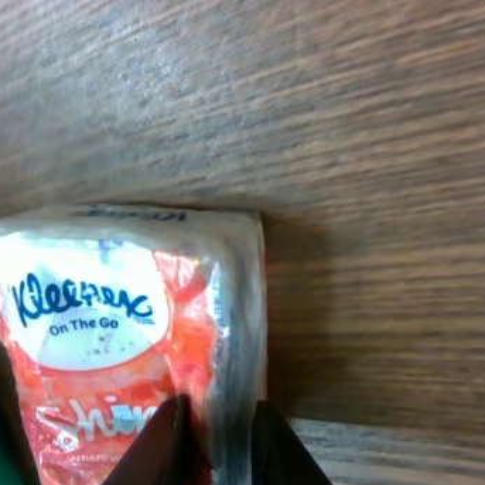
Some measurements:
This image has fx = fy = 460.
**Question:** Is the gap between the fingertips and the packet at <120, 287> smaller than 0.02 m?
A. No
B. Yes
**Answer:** A. No

